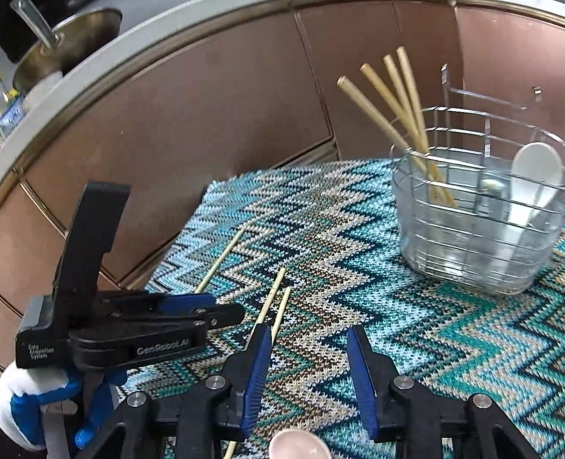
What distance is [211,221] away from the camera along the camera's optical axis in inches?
16.22

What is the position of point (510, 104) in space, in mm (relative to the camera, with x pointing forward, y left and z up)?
(548, -700, 440)

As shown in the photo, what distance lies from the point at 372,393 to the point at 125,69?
488 millimetres

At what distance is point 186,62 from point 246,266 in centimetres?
35.1

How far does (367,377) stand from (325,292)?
17.6 cm

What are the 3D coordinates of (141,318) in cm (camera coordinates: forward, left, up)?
(14.2, 8.8, -5.1)

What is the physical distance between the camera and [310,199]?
1.169ft

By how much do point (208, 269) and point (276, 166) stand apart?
28.9cm

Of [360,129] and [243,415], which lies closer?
[243,415]

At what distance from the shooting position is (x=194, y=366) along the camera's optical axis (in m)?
0.240

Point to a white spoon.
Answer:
(534, 177)

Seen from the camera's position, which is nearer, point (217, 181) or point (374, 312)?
point (374, 312)

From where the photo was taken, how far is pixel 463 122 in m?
0.774

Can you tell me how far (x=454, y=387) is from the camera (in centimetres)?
14.1

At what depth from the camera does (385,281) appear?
23.2cm

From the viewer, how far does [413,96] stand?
0.539 feet

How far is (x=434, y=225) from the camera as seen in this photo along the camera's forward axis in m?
0.174

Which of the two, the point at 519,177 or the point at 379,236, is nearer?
the point at 519,177
